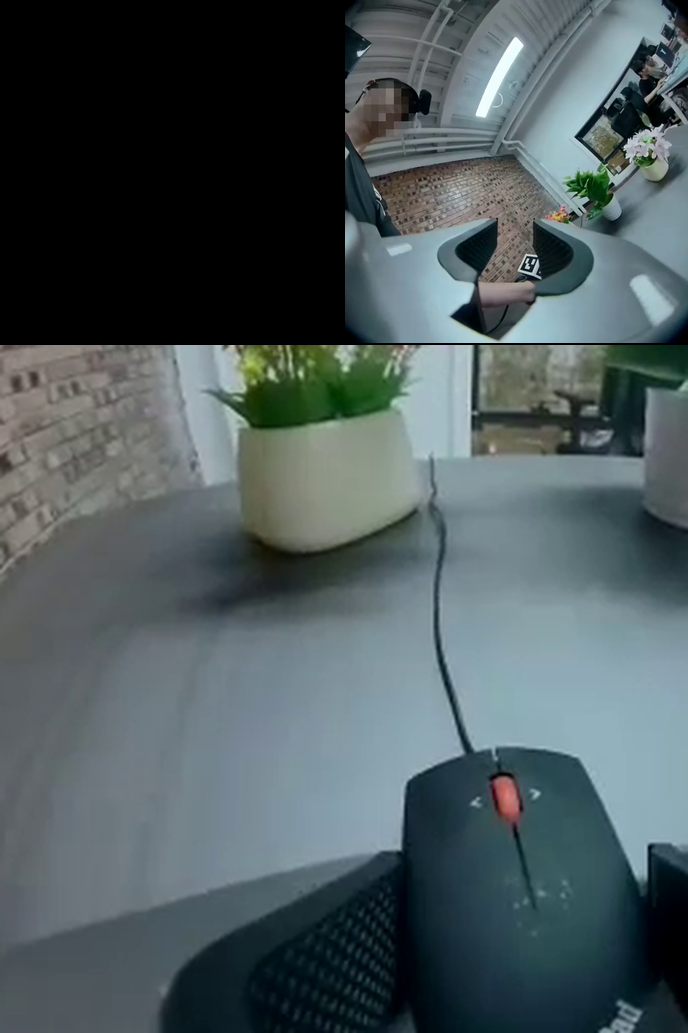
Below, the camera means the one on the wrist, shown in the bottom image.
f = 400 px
dist the spot at column 215, row 793 to the spot at column 207, row 381 (centimeters)?
Answer:
236.3 centimeters
Give the depth of the spot at column 207, row 381 relative to the camera. I need it in centimeters.
Answer:
Looks like 182.8 centimeters.
The spot at column 209, row 456 or the spot at column 250, row 771, which one's closer?
Answer:
Closer: the spot at column 250, row 771
Can you tell if the spot at column 175, row 793 is more than 30 centimeters away from the camera? Reply YES or NO.
Answer:
NO
